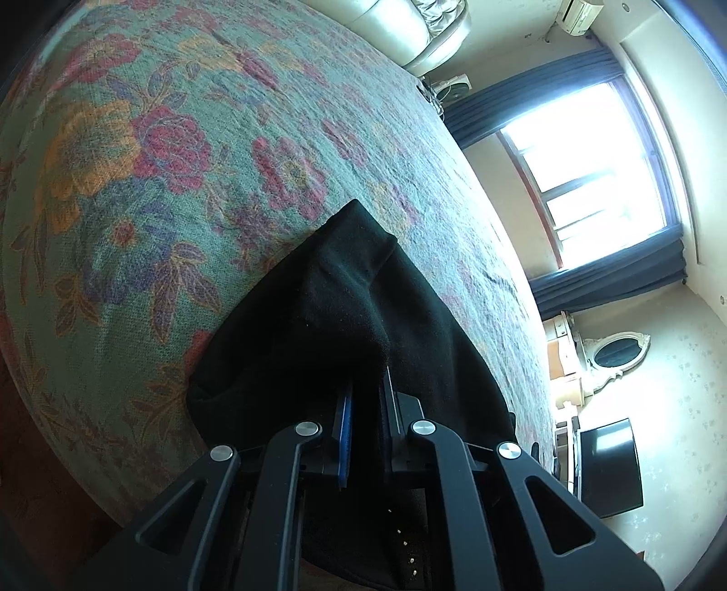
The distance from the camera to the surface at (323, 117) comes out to 25.5 cm.
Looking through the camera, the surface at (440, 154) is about 68.1 cm away.
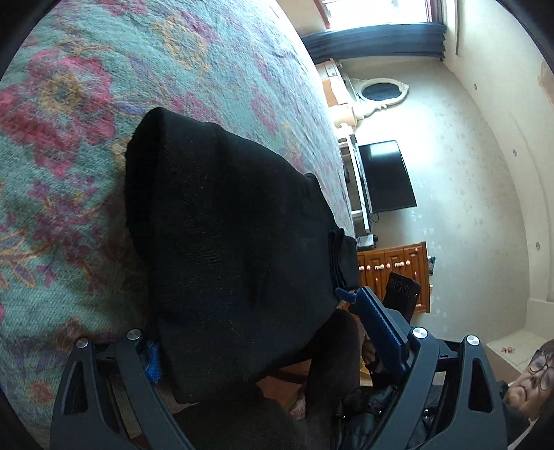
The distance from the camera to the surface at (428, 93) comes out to 198.1 cm.
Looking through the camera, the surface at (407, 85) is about 210.7 cm away.
